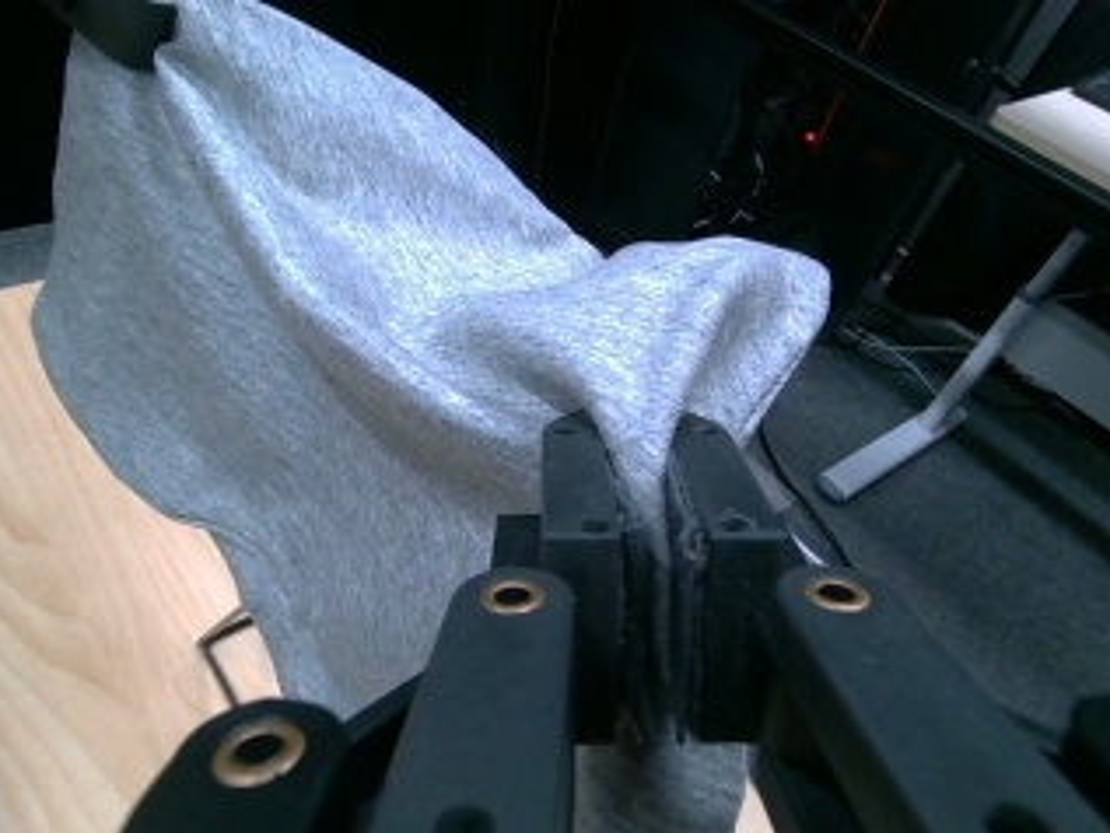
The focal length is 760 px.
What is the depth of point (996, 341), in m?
1.46
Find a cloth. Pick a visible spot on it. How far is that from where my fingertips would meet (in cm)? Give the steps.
Where the fingertips would meet: at (626, 463), depth: about 11.2 cm
Cloth: at (334, 316), depth: about 16.2 cm
Forward = object depth - fingertip depth = 16.2 - 11.2 = 5.0 cm
Right of the fingertips: about -5.8 cm
Down from the fingertips: about -2.8 cm
Distance = sqrt(forward^2 + right^2 + down^2) = sqrt(5.0^2 + (-5.8)^2 + (-2.8)^2) = 8.2 cm
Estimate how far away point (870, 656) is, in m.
0.06
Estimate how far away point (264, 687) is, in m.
0.38
